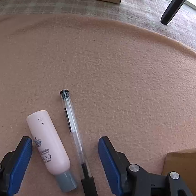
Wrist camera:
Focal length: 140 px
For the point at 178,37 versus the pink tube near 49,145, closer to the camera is the pink tube near 49,145.
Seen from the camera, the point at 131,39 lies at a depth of 17.1 cm.
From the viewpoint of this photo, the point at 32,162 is 11.1 cm away.
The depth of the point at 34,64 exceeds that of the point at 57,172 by 4.3 cm.
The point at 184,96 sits 15.7 cm from the camera.
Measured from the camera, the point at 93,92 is 14.1 cm away.
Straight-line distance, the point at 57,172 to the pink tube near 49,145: 2.3 cm.
